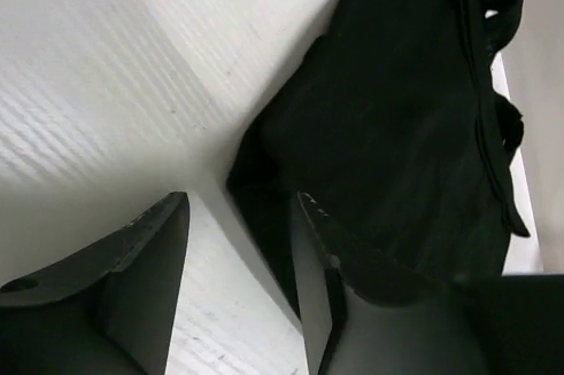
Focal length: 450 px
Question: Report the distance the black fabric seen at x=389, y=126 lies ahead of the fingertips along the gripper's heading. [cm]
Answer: 9.6

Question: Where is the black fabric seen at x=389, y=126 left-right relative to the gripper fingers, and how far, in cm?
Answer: right: 8.7

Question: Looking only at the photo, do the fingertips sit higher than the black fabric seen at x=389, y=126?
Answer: no

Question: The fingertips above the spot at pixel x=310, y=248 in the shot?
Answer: yes

